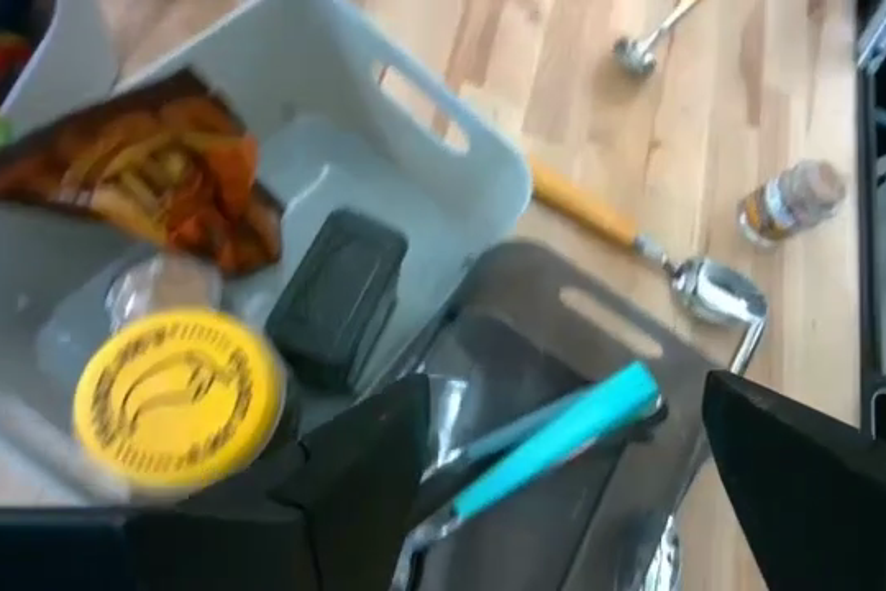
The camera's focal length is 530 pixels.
Find: distance between gripper tips and the orange-brown snack packet.
Options: 11 centimetres | 17 centimetres
17 centimetres
left/right distance from the fingertips to the small dark rectangular block
Options: right: 8 centimetres | left: 8 centimetres
left: 8 centimetres
What depth does the camera see the yellow lid at?
Options: 14 centimetres | 9 centimetres
14 centimetres
offset fingertips→the small bottle, gripper frame, all three axes
Options: left: 16 centimetres / up: 0 centimetres / forward: 24 centimetres | right: 16 centimetres / up: 0 centimetres / forward: 24 centimetres
right: 16 centimetres / up: 0 centimetres / forward: 24 centimetres
How much reach is still needed along the approach axis to get level with the small dark rectangular block?
Options: 2 centimetres | 8 centimetres | 4 centimetres
8 centimetres
